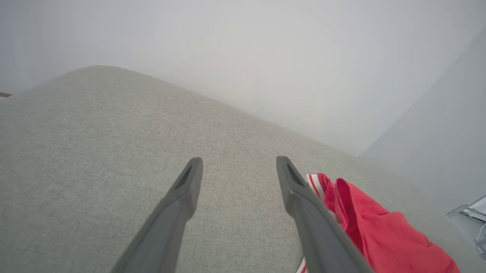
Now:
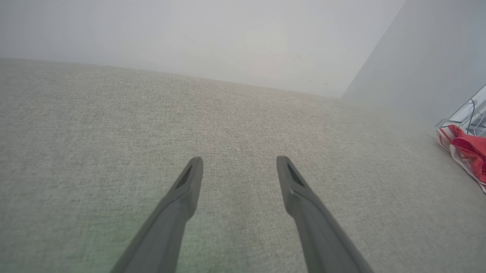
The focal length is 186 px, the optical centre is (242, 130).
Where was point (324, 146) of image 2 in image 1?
[323, 166]
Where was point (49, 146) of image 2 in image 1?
[199, 125]
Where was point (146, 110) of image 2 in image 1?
[236, 122]
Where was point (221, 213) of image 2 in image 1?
[266, 172]
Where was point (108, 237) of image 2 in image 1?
[224, 164]
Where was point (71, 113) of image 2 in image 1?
[204, 114]
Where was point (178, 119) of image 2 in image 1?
[250, 130]
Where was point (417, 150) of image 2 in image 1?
[387, 191]
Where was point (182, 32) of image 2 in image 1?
[253, 80]
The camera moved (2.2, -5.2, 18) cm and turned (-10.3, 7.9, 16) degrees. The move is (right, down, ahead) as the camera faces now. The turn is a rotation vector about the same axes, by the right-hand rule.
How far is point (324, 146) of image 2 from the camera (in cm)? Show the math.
Same point in image 1: (323, 166)
Lens distortion: small
With the camera's turn undone = (323, 166) rotated by (10.3, -7.9, -16) degrees = (296, 113)
Parallax in y = 113 − 146 = -33 px
Pixels from centre = 113 − 130 = -17 px
Depth = (focal length × move down − pixels from centre × move ahead) / parallax = (186 × (-5.2) − (-17) × 18) / (-33) = (-967.2 − (-306)) / (-33) = -661.2 / (-33) = 20.0 cm
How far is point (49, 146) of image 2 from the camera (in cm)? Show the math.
Same point in image 1: (199, 125)
Lens distortion: too large to triangulate
Depth by eye ≈ 14.0 cm
